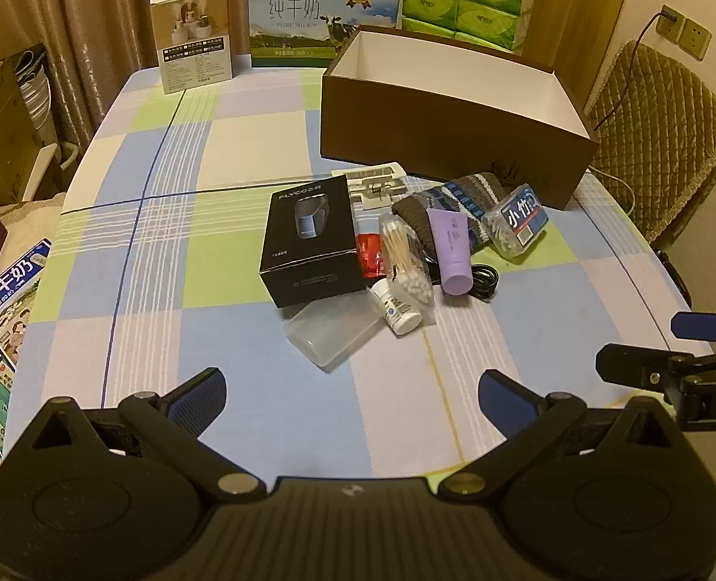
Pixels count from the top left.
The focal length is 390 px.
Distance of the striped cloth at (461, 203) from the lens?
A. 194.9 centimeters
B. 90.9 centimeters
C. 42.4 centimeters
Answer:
C
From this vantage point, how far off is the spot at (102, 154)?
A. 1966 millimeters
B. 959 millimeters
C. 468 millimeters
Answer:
C
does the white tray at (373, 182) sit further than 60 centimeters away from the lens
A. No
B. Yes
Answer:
A
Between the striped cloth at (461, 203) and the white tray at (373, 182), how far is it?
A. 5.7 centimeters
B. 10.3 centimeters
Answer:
B
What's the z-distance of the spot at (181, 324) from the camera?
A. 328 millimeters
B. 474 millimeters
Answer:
A
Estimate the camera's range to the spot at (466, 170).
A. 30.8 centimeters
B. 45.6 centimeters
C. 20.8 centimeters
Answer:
B
